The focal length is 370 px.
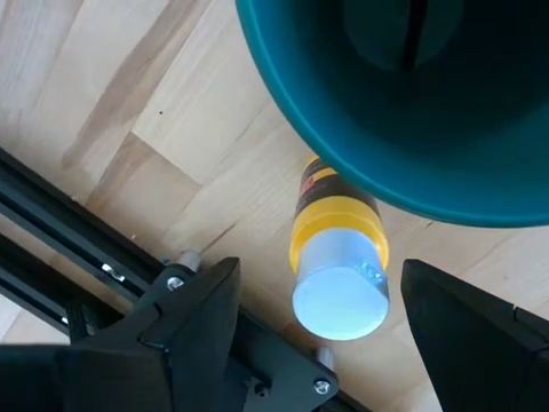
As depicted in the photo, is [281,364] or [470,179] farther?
[281,364]

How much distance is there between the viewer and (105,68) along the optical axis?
184 millimetres

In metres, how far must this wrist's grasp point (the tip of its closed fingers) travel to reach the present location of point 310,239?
0.013

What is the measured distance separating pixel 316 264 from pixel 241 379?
126 millimetres

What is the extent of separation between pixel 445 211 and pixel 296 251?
0.216 ft

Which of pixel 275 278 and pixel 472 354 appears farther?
pixel 275 278

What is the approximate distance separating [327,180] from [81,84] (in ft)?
0.447

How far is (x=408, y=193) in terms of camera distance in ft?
0.206

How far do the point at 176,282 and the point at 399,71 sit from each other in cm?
15.2

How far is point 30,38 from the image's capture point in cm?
18.3

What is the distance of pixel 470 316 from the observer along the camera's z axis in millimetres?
71

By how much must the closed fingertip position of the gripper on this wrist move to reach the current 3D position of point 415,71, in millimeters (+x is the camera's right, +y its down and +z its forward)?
(49, -79, 52)

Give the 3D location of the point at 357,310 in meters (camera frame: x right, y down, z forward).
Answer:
(0.023, 0.029, 0.103)

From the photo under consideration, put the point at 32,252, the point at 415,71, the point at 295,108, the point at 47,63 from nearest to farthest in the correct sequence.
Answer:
1. the point at 295,108
2. the point at 415,71
3. the point at 47,63
4. the point at 32,252

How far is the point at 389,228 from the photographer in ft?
0.646

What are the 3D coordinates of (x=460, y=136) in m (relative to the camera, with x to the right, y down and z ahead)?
(0.046, -0.017, 0.090)

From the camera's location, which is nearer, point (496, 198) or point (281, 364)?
point (496, 198)

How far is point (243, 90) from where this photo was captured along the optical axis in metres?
0.179

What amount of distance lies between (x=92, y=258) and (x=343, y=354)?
0.164 m

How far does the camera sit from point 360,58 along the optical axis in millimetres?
163

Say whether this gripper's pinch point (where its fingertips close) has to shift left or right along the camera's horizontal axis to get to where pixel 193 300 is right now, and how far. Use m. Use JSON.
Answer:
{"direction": "left", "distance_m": 0.030}

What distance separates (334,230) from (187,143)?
0.359 ft

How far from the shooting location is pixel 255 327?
0.683 ft

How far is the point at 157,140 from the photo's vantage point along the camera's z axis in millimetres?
195

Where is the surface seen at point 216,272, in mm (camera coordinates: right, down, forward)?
(-14, 17, 93)

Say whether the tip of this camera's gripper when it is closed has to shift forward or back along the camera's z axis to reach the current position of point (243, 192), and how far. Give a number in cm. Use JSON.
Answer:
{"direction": "forward", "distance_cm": 9.2}

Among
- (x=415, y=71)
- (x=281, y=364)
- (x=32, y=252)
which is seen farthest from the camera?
(x=32, y=252)
